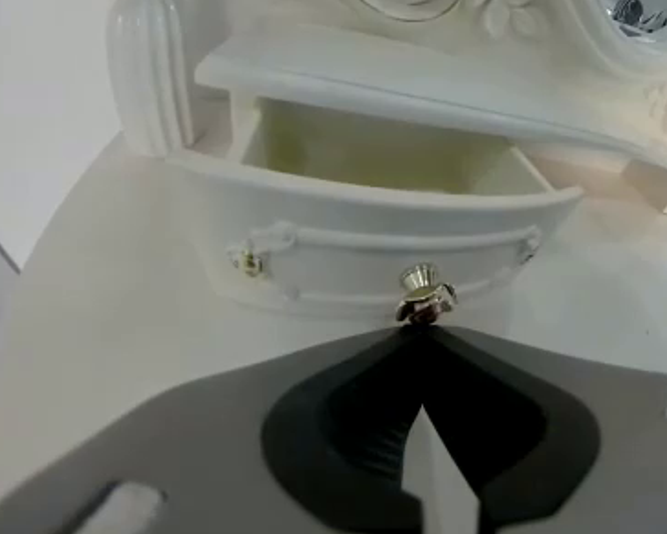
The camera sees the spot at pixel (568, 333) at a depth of 14.1 cm.
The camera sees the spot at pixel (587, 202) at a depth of 21.9 cm.
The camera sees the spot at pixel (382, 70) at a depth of 11.4 cm.
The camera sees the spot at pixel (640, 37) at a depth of 12.5 cm.
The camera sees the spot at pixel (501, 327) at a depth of 14.5 cm.
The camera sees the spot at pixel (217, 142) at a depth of 20.9 cm.
